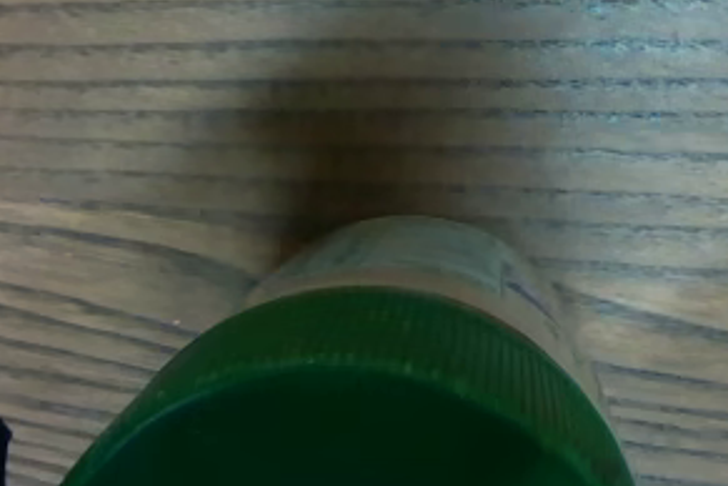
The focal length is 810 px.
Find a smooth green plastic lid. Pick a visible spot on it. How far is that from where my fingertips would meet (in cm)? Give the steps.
Where the fingertips would meet: pixel (431, 457), depth: about 9.5 cm
Smooth green plastic lid: pixel (358, 462), depth: about 7.5 cm
Ahead = object depth - fingertip depth = 7.5 - 9.5 = -2.0 cm
Right of the fingertips: about -0.7 cm
Down from the fingertips: about -0.7 cm
Total distance = sqrt(ahead^2 + right^2 + down^2) = sqrt((-2.0)^2 + (-0.7)^2 + (-0.7)^2) = 2.2 cm
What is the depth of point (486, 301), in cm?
10.1
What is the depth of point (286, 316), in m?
0.086
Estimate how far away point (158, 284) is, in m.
0.162
